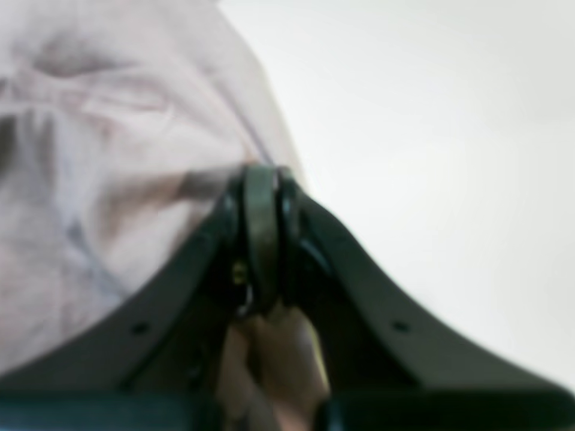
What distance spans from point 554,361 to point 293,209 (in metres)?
0.100

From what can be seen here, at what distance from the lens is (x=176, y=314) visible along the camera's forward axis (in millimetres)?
61

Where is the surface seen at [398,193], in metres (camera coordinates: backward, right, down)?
(-0.112, 0.037, -0.008)

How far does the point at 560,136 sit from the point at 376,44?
73mm

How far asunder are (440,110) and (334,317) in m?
0.084

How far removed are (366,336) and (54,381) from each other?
50mm

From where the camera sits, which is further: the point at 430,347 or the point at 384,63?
the point at 384,63

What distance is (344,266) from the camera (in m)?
0.075

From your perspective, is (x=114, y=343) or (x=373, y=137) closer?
(x=114, y=343)

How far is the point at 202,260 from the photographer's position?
3.01 inches

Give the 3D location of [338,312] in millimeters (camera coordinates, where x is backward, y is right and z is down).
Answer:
(-74, 11, 22)

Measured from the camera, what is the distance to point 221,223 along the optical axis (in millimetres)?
89

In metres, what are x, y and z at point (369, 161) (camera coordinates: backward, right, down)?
(-0.113, 0.028, -0.018)

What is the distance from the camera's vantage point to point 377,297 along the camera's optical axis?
0.066m

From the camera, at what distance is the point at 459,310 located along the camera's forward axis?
10.9 cm

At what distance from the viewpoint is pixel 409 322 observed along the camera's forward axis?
6.0 cm

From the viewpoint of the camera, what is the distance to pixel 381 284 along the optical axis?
7.0cm

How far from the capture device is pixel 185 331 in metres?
0.063

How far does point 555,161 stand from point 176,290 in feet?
0.434

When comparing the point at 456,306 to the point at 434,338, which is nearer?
the point at 434,338

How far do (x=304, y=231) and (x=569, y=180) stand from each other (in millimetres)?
99
